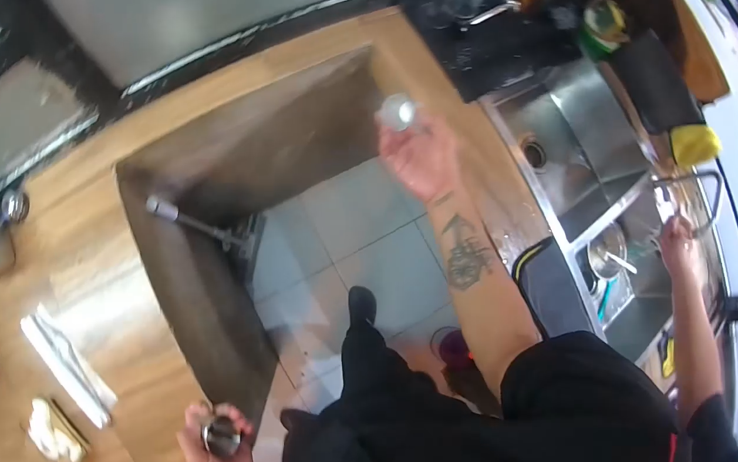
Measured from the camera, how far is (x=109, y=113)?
1.754 ft

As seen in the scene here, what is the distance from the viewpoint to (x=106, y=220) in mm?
548

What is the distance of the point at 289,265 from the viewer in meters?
1.481

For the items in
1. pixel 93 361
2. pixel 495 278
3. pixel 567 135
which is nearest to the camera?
pixel 495 278

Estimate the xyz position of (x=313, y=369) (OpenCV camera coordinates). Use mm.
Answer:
(-225, 584, 1432)

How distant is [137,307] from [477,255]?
1.859 feet

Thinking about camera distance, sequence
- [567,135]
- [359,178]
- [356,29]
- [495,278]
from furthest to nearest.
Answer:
[359,178] > [567,135] > [356,29] > [495,278]

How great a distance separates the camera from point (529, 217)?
2.197 feet

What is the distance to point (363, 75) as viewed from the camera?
2.487 ft

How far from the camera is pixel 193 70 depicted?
0.575 meters

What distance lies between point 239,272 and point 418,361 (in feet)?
2.738

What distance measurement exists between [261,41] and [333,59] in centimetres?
15.0

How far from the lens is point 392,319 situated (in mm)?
1524

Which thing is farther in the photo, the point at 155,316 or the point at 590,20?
the point at 590,20

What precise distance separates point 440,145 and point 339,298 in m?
1.077

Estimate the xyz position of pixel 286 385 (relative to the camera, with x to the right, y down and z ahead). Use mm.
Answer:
(-334, 651, 1395)

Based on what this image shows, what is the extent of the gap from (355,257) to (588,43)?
1.197 m

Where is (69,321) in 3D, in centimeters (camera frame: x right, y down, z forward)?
(-57.1, 19.2, 50.6)

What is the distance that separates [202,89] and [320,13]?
0.915 feet

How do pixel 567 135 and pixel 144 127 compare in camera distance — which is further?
pixel 567 135

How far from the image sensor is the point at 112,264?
539 mm

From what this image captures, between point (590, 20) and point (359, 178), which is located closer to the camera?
point (590, 20)

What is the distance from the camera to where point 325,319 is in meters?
1.487
